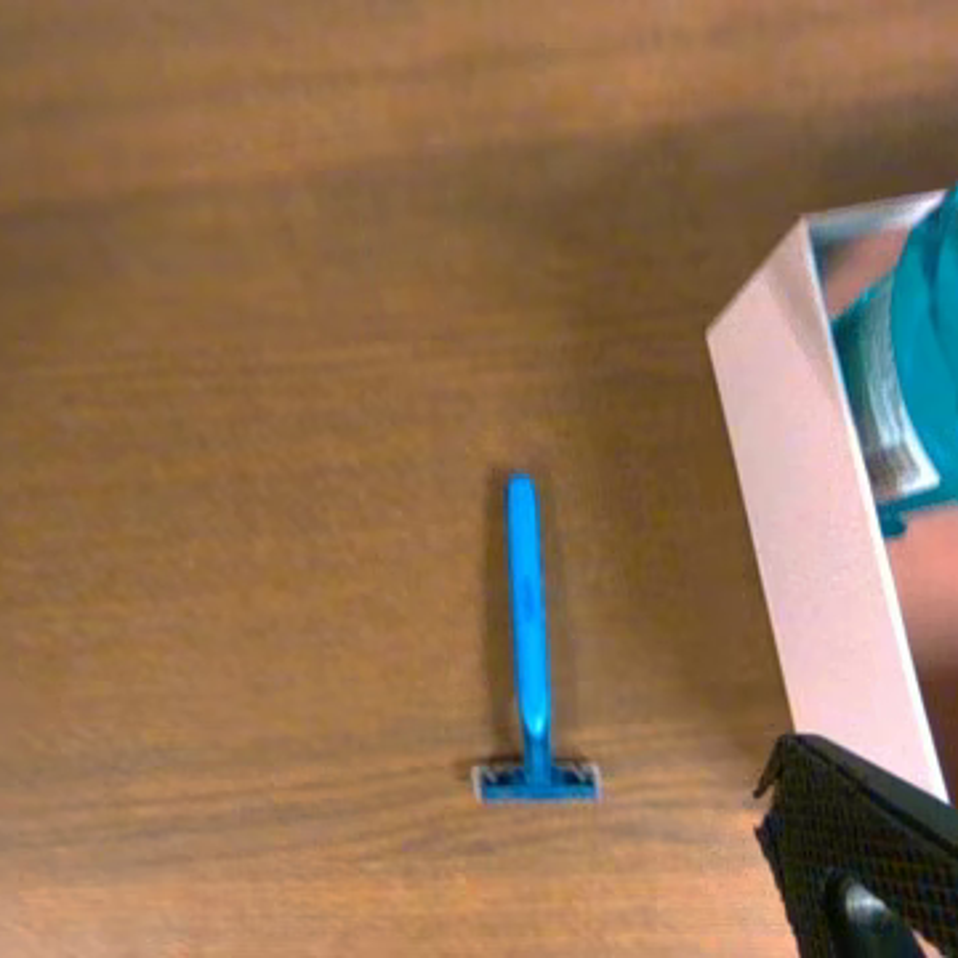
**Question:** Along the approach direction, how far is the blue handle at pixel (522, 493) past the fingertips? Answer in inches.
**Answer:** 8.3 in

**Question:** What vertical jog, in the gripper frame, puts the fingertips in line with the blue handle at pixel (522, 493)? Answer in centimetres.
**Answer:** 7.2 cm down

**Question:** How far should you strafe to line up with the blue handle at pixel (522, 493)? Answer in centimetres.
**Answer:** 5.9 cm to the right

